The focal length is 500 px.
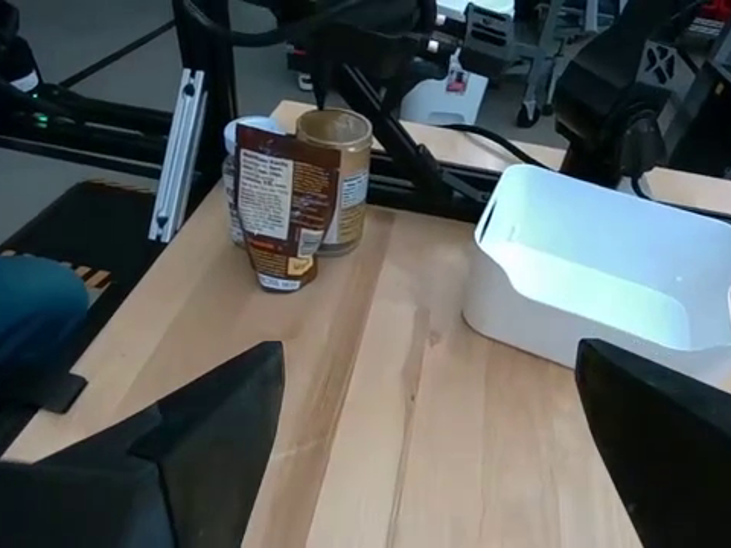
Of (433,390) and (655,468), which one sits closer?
(655,468)

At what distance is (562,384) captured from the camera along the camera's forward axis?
1.153 ft

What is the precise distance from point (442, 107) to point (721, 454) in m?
2.268

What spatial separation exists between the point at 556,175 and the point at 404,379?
21.7cm

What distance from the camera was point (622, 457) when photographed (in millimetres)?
88

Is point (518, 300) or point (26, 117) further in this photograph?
point (26, 117)

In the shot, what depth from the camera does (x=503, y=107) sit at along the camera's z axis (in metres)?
2.625

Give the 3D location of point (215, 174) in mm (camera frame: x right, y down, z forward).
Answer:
(-148, -99, 492)

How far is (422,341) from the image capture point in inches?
14.62

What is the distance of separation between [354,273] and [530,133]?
7.480 feet

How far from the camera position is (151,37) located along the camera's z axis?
2660 millimetres

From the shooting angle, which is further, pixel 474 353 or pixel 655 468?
pixel 474 353

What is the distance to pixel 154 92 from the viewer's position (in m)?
2.384

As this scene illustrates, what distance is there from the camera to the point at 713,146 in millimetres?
1879

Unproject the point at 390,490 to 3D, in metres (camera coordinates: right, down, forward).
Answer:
(0.015, 0.128, 0.288)

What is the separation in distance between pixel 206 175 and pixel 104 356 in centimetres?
21.0

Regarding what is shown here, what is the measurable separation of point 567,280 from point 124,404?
35.8 centimetres

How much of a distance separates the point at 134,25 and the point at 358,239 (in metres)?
3.200

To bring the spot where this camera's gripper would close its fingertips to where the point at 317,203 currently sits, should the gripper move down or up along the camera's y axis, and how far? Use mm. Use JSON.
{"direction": "up", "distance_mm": 70}

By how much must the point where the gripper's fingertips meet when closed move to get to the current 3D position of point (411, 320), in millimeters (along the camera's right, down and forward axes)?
(22, 17, 277)

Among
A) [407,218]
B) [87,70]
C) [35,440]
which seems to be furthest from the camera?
[87,70]

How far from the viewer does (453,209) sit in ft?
1.571

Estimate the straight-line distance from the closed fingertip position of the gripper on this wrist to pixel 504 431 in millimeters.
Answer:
241

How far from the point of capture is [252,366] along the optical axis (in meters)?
0.091

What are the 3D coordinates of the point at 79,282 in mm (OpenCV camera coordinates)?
(-410, 12, 718)

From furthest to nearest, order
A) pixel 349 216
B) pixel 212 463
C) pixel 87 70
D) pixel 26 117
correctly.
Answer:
pixel 87 70 > pixel 26 117 > pixel 349 216 > pixel 212 463

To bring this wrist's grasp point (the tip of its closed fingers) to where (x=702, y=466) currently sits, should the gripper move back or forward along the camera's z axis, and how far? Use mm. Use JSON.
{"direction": "back", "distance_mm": 41}
